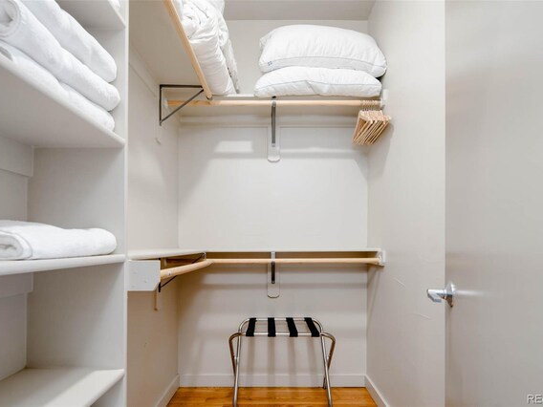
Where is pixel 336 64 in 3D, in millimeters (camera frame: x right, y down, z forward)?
(373, -790, 2022)

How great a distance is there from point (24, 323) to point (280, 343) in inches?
66.4

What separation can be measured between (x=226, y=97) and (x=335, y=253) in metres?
1.20

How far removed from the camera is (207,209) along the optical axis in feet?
8.00

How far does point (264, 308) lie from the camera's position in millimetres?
2405

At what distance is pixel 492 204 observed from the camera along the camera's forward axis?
74 cm

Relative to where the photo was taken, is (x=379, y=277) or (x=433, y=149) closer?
(x=433, y=149)

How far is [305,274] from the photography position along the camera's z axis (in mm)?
2406

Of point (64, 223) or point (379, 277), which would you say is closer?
point (64, 223)

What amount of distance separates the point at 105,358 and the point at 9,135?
628mm

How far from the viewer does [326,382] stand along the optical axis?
6.56 ft

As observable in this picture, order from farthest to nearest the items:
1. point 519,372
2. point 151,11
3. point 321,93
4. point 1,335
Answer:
point 321,93, point 151,11, point 1,335, point 519,372

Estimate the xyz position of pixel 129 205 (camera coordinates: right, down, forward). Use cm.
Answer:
(-63, 1, 161)

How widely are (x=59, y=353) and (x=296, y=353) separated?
1.68 m

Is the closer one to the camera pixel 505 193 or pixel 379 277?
pixel 505 193

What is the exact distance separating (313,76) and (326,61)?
5.6 inches

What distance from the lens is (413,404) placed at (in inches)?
60.5

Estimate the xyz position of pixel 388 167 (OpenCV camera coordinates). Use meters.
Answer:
(0.64, -0.20, 1.94)

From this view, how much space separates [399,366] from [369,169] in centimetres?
121

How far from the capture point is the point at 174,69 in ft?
6.04

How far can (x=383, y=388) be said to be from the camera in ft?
6.52

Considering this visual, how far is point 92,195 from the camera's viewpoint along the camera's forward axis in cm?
100

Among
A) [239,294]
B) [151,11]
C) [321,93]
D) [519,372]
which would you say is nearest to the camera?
[519,372]
